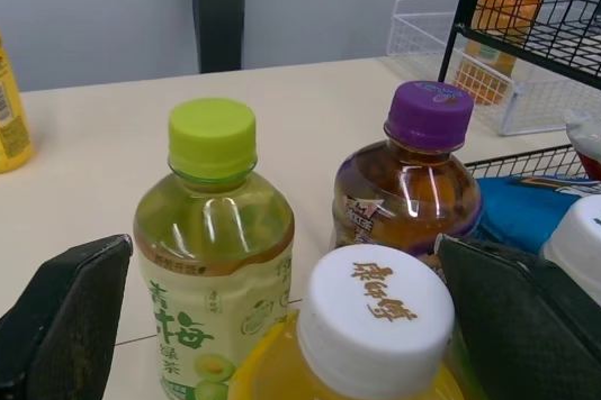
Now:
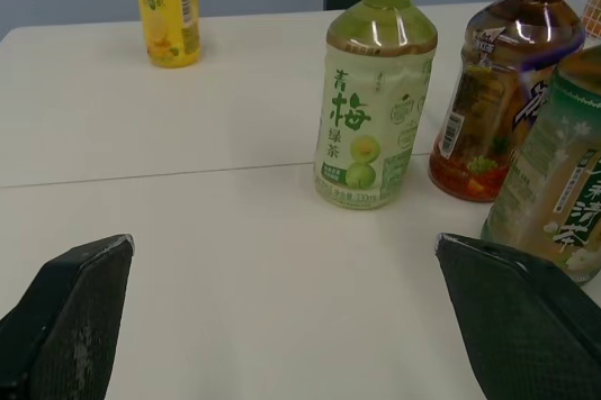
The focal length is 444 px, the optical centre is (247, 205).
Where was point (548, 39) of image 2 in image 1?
[438, 214]
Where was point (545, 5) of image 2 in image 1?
[429, 168]
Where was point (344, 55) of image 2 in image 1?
[157, 268]
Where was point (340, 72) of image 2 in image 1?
[155, 286]
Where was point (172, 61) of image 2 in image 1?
out of view
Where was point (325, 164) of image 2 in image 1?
[165, 378]
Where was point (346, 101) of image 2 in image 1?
[172, 319]
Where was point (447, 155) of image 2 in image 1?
hidden
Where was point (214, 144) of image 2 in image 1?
hidden
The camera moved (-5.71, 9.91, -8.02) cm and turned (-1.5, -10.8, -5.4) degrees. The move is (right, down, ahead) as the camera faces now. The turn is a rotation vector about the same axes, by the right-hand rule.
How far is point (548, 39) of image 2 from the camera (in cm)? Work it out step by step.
Same point in image 1: (438, 214)
Lens distortion: small
With the camera's turn undone = (438, 214) rotated by (1.5, 10.8, 5.4) degrees = (546, 227)
Shift in y = 227 − 39 = 188 px
Pixels from centre = 227 − 205 = 22 px
Depth = (focal length × move down − pixels from centre × move ahead) ÷ shift = (444 × 9.91 − 22 × (-8.02)) ÷ 188 = (4400.04 − (-176.44)) ÷ 188 = 4576.48 ÷ 188 = 24.3 cm
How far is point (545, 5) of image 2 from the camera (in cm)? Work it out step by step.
Same point in image 1: (429, 168)
Lens distortion: small
With the camera's turn undone = (429, 168) rotated by (1.5, 10.8, 5.4) degrees = (540, 175)
Shift in y = 175 − 5 = 170 px
Pixels from centre = 175 − 205 = -30 px
Depth = (focal length × move down − pixels from centre × move ahead) ÷ shift = (444 × 9.91 − (-30) × (-8.02)) ÷ 170 = (4400.04 − 240.6) ÷ 170 = 4159.44 ÷ 170 = 24.5 cm
